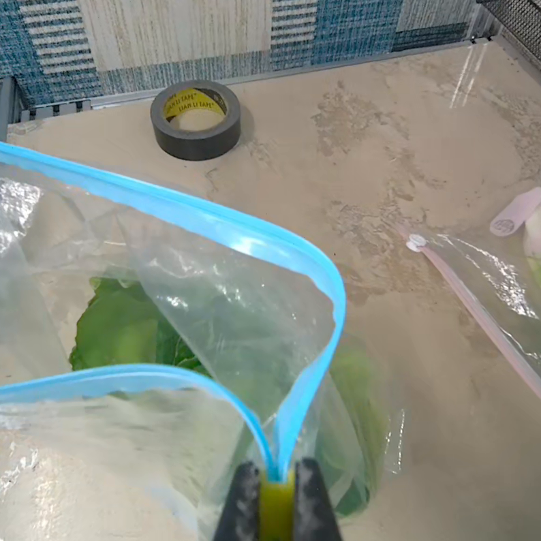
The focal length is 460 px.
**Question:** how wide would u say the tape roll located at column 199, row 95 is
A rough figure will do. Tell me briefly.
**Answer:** Best guess: 103 millimetres.

